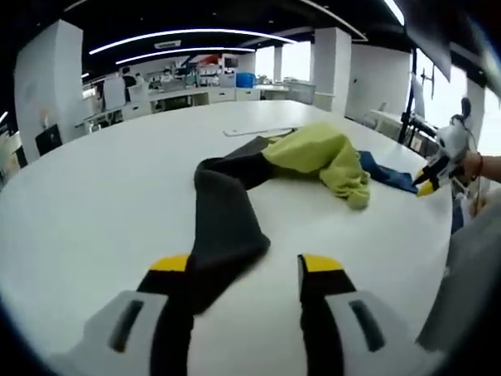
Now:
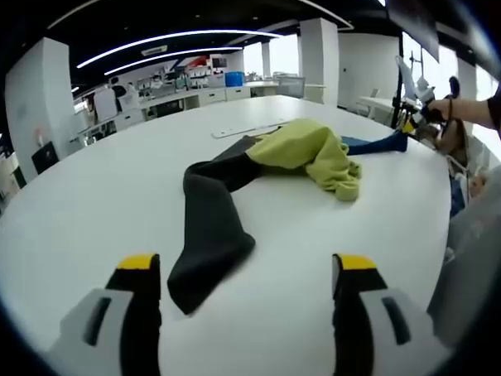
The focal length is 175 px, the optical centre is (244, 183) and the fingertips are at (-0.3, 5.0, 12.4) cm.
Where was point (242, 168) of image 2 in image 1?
[254, 168]
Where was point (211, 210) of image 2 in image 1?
[225, 208]
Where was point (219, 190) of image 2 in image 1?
[235, 188]
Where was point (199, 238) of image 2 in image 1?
[211, 236]
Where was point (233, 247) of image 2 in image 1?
[248, 247]
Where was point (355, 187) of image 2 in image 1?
[368, 195]
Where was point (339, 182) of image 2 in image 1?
[352, 189]
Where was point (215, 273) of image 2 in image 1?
[229, 273]
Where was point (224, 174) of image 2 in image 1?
[236, 172]
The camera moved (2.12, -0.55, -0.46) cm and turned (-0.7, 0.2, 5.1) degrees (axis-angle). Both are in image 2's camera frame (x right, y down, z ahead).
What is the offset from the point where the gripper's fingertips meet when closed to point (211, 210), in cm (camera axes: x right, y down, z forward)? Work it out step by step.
In image 1: (225, 208)
Lens distortion: small
With the camera's turn undone = (225, 208) rotated by (0.7, -0.2, -5.1) degrees = (227, 207)
Parallax in x = 227 − 211 = 16 px
Pixels from centre = 227 − 244 = -17 px
Depth = (focal length × move right − pixels from centre × move ahead) ÷ parallax = (175 × 2.12 − (-17) × (-0.46)) ÷ 16 = (371 − 7.82) ÷ 16 = 363.18 ÷ 16 = 22.7 cm
Right of the camera ≈ -4.3 cm
Down from the camera ≈ 3.7 cm
From the fingertips = (right, down, depth) − fingertips = (-4.3, 3.7, 22.7) − (-0.3, 5.0, 12.4) = (-4.0, -1.3, 10.3) cm
Would the fingertips close on that exact spot? no
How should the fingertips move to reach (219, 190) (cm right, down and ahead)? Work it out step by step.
In image 1: (235, 188)
Lens distortion: small
With the camera's turn undone = (235, 188) rotated by (0.7, -0.2, -5.1) degrees = (235, 187)
Parallax in x = 235 − 219 = 16 px
Pixels from centre = 235 − 244 = -9 px
Depth = (focal length × move right − pixels from centre × move ahead) ÷ parallax = (175 × 2.12 − (-9) × (-0.46)) ÷ 16 = (371 − 4.14) ÷ 16 = 366.86 ÷ 16 = 22.9 cm
Right of the camera = (x − centre x) × depth ÷ focal length = (219 − 244) × 22.9 ÷ 175 = -3.3 cm
Down from the camera = (y − centre y) × depth ÷ focal length = (190 − 183) × 22.9 ÷ 175 = 0.9 cm
From the fingertips = (right, down, depth) − fingertips = (-3.3, 0.9, 22.9) − (-0.3, 5.0, 12.4) = (-3.0, -4.1, 10.5) cm
Would the fingertips close on that exact spot? no
